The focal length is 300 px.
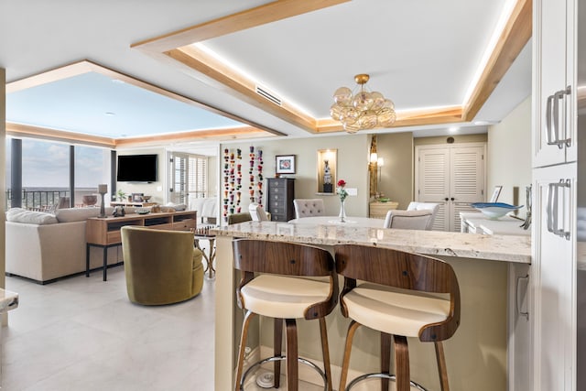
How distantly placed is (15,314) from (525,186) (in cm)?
539

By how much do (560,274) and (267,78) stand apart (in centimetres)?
332

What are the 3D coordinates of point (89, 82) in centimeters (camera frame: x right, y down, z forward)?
(-254, -140, 378)

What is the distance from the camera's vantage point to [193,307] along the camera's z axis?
294 centimetres

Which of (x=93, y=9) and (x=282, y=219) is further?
(x=282, y=219)

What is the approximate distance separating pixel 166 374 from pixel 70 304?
1724mm

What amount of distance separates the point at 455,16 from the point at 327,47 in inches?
40.4

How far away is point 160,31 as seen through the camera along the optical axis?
2.07 metres

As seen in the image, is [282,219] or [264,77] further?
[282,219]

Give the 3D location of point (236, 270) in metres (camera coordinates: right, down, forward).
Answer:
(-0.33, 0.43, 1.75)

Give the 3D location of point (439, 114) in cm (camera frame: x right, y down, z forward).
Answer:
(231, -128, 477)

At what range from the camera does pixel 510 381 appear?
1.33 meters

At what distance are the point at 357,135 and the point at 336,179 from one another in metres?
0.99

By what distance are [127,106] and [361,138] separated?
4.15 meters

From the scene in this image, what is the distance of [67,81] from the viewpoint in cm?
371

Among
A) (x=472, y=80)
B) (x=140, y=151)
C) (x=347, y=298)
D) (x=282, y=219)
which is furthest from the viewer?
(x=140, y=151)

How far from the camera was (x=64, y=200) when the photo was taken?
6.58m

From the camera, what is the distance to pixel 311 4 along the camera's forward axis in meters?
1.76

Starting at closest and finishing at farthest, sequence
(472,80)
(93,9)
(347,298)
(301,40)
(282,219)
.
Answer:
(347,298) < (93,9) < (301,40) < (472,80) < (282,219)

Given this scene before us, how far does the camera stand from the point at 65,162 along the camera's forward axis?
7.61 meters

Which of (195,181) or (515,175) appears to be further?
(195,181)

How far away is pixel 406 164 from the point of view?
260 inches

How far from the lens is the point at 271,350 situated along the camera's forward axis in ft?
6.24
